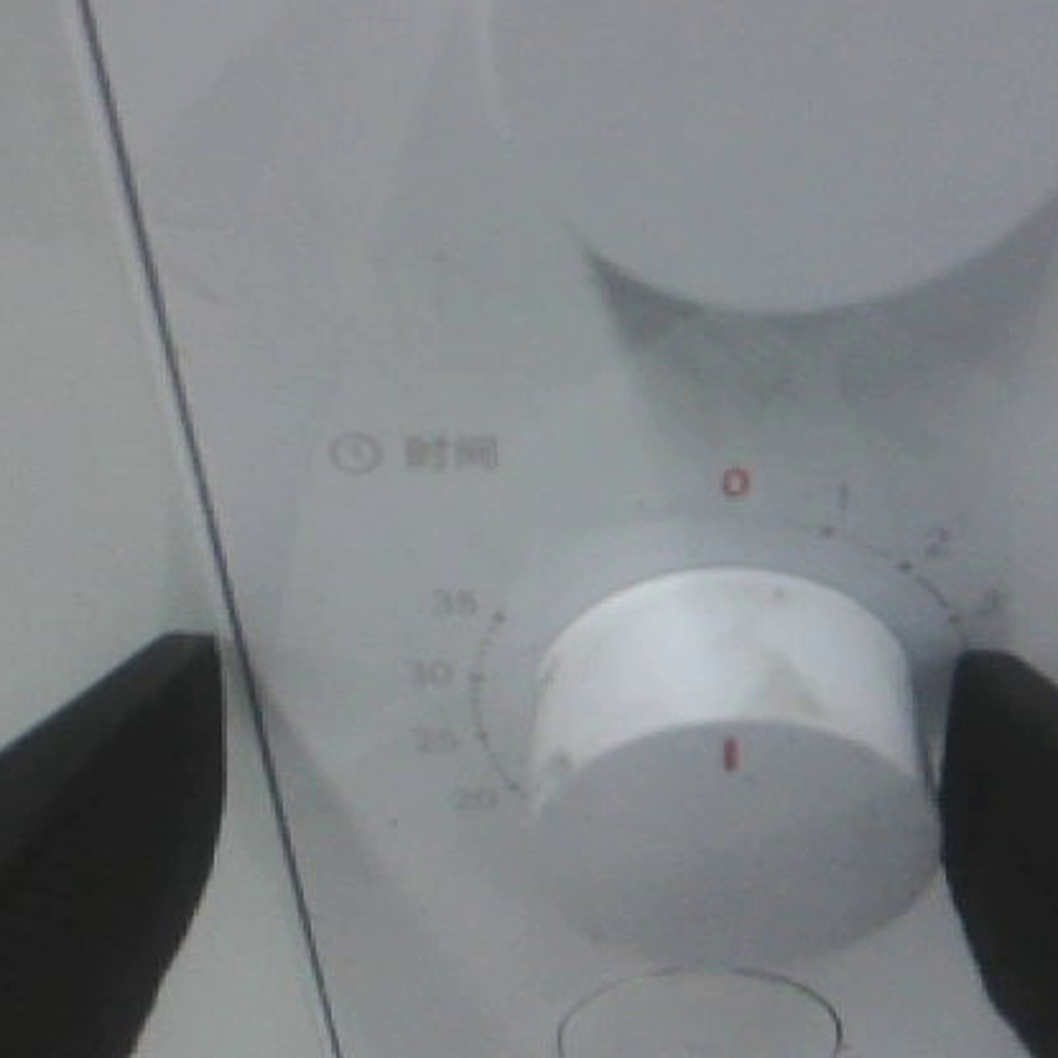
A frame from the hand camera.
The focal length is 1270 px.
The z-distance from the camera to the small round white timer dial @ [735, 814] is 4 in.
